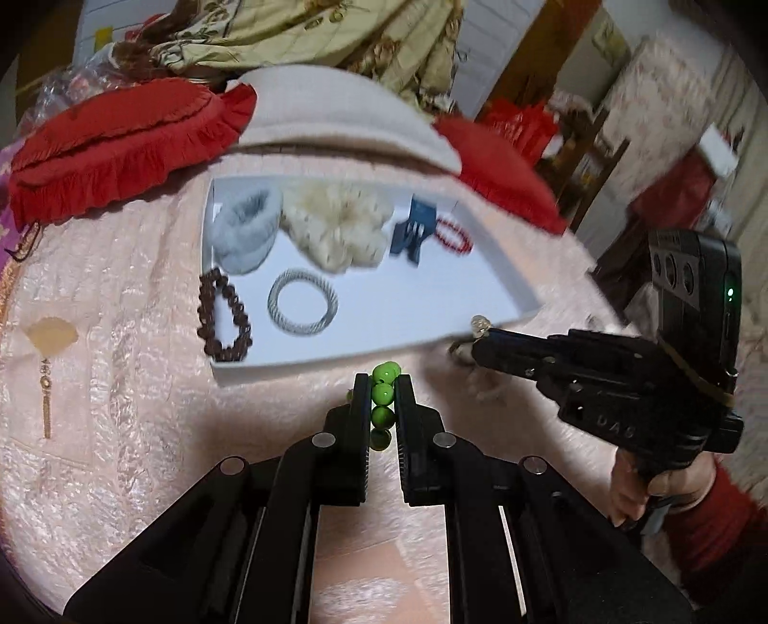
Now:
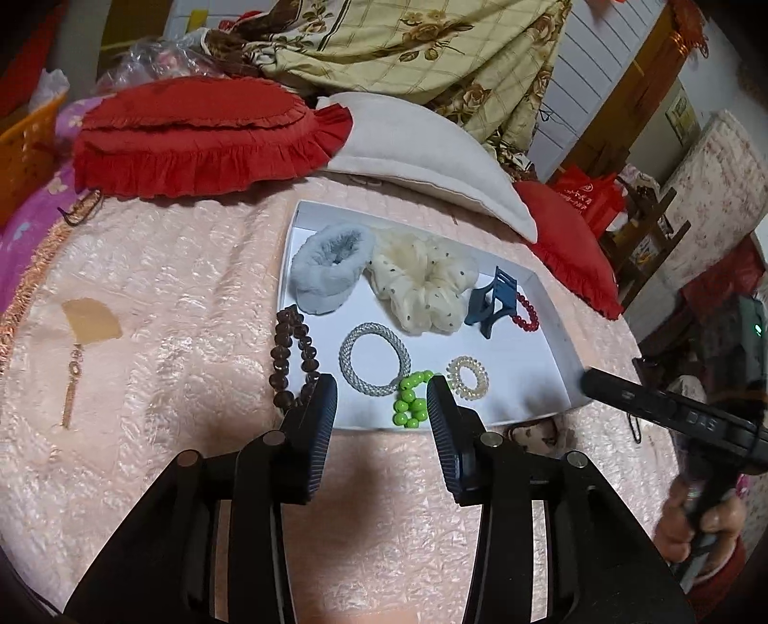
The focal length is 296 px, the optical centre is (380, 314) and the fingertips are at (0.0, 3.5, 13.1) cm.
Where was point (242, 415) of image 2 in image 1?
[188, 377]
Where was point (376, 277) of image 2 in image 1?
[293, 229]
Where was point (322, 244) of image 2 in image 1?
[234, 208]
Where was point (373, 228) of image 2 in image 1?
[284, 185]
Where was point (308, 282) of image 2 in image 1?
[226, 245]
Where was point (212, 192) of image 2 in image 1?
[135, 192]
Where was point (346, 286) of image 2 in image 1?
[263, 241]
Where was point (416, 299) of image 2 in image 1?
[333, 239]
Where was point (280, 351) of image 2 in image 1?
[204, 307]
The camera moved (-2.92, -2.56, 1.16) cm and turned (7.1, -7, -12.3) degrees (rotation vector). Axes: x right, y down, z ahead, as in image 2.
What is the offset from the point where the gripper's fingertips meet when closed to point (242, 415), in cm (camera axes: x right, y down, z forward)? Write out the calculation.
Match in image 1: (188, 377)
Lens distortion: too large to triangulate
Depth by eye ~ 16.0 cm
Right of the camera ~ -8.4 cm
Down from the camera ~ 6.2 cm
Offset = (right, down, depth) - fingertips = (-8.4, 6.2, 16.0) - (0.0, 3.5, 13.1) = (-8.4, 2.7, 2.9) cm
Is that point where the fingertips would close? no
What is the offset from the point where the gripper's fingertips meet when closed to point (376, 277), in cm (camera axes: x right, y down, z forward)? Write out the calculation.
Match in image 1: (293, 229)
Lens distortion: too large to triangulate
Depth by eye ~ 25.9 cm
Right of the camera = (x - centre x) * depth / focal length = (376 - 380) * 25.9 / 296 = -0.3 cm
Down from the camera = (y - centre y) * depth / focal length = (277 - 314) * 25.9 / 296 = -3.2 cm
Offset = (right, down, depth) - fingertips = (-0.3, -3.2, 25.9) - (0.0, 3.5, 13.1) = (-0.3, -6.7, 12.8) cm
Is that point where the fingertips would close? no
